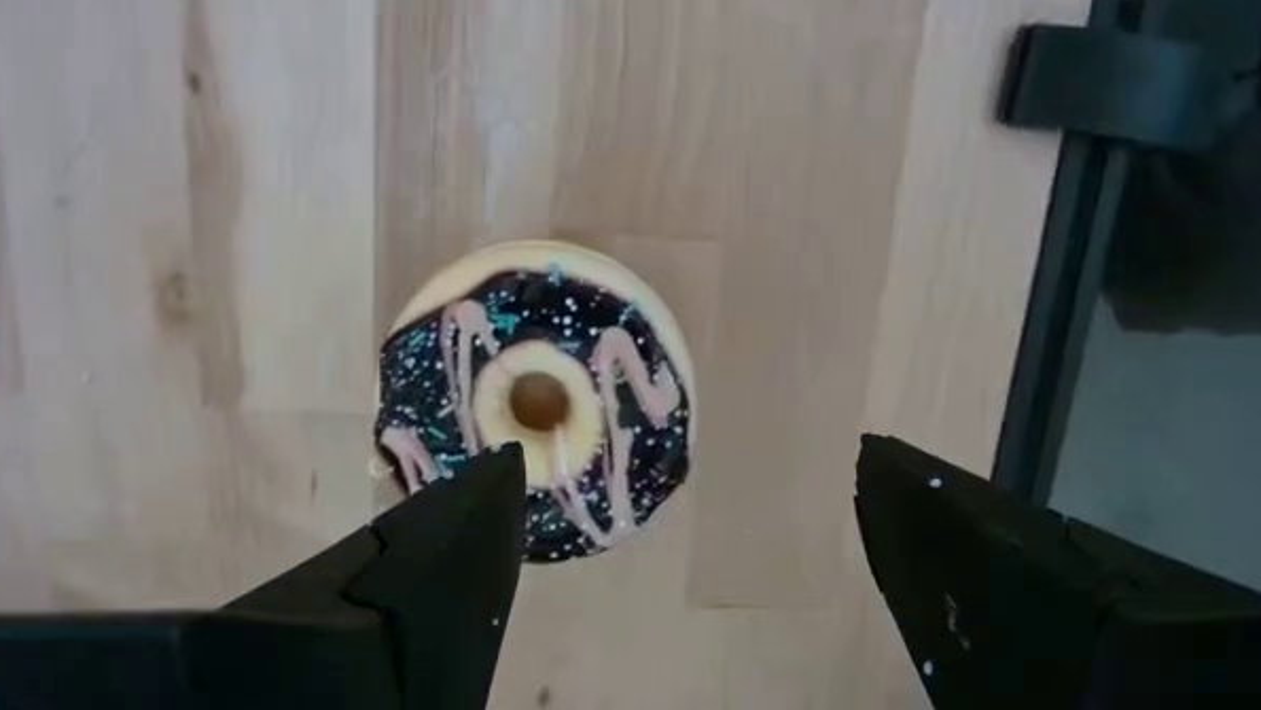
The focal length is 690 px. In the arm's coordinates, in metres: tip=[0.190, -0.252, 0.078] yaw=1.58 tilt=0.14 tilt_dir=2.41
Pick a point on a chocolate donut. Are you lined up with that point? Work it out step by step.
Chocolate donut: at (535, 350)
Spot straight below the gripper: (641, 354)
Error right in the image ≈ -0.026 m
Error up in the image ≈ 0.001 m
Image right, in the arm's axes = (cos(yaw), sin(yaw)) = (cos(1.58), sin(1.58)) = (-0.009, 1.000)
Image up, in the arm's axes = (-sin(yaw), cos(yaw)) = (-1.000, -0.009)
Move = error right × image right + error up × image up = -0.026 × (-0.009, 1.000) + 0.001 × (-1.000, -0.009) = (-0.001, -0.026) m
Goal = tip + move = (0.190, -0.252) + (-0.001, -0.026) = (0.189, -0.278) m
Length of the move = √((-0.001)² + (-0.026)²) = 0.026 m
Lined up (within 0.02 m)? 0.026 ≥ 0.02, so no
